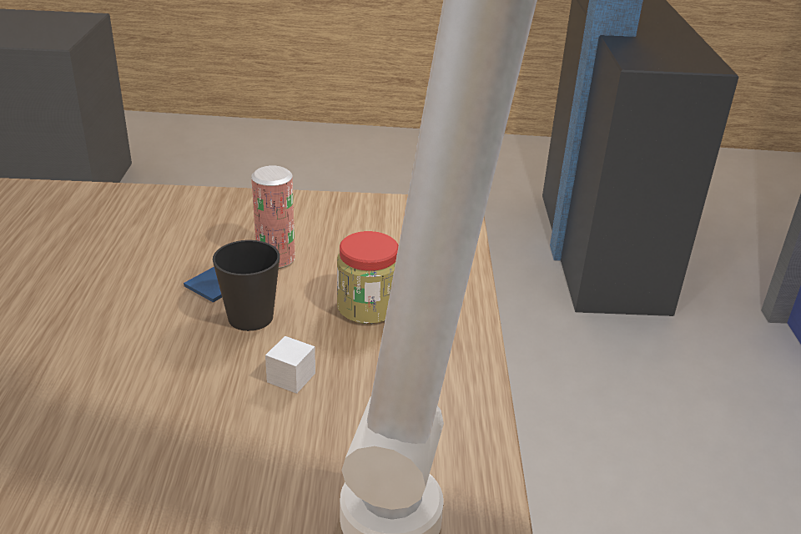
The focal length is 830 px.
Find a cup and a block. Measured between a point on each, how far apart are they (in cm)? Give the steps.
Cup: pixel (248, 289), depth ≈ 97.3 cm
Block: pixel (290, 364), depth ≈ 90.5 cm
Offset across the image ≈ 9.9 cm
Depth offset = 97.3 - 90.5 = 6.8 cm
Distance = sqrt(offset across the image^2 + depth offset^2) = sqrt(9.9^2 + 6.8^2) = 12.0 cm
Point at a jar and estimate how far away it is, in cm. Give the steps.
Position in the image: (365, 275)
Edges: (355, 321), (371, 231)
Size in pixels = sqrt((371 - 355)^2 + (321 - 231)^2) = 91 px
True size ≈ 11.4 cm
Distance from the camera = focal length * true size / size in pixels = 830 * 11.4 / 91 = 104.0 cm
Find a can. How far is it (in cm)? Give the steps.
Position in the image: (274, 210)
Edges: (253, 218), (292, 216)
Size in pixels = sqrt((292 - 253)^2 + (218 - 216)^2) = 39 px
True size ≈ 5.1 cm
Distance from the camera = focal length * true size / size in pixels = 830 * 5.1 / 39 = 108.5 cm
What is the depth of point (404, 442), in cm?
68.6
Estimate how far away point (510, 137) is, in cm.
349.6
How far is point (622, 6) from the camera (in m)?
2.236
